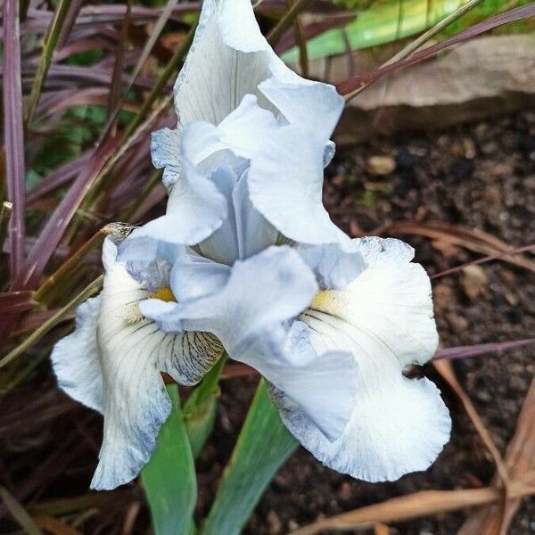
### Is the iris petal @ (381, 359) further away from the camera than the small stone @ (473, 281)? Answer in JSON.
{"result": false}

### At what distance from the camera does the ruffled petal @ (137, 374) appear? Report lengths in mm. Answer in JSON.
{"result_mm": 300}

### Compute the depth of the spot at pixel (293, 307) in camera coordinates. Report lengths in mm. Answer in JSON.
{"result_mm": 268}

### Looking at this photo, is the spot at pixel (525, 186) or the spot at pixel (86, 324) farther from where the picture was taken? Answer in JSON.
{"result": "spot at pixel (525, 186)"}

